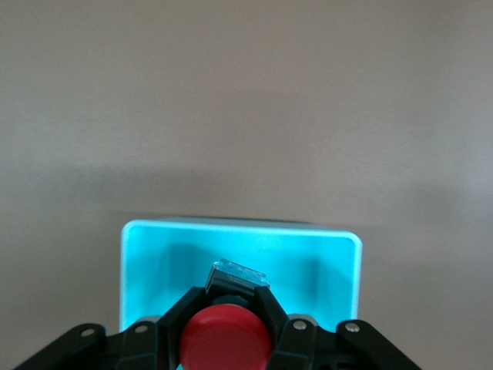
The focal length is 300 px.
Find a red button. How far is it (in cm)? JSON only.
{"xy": [225, 337], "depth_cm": 11.3}
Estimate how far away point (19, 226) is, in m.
0.254
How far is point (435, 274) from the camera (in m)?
0.248
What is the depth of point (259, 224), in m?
0.210
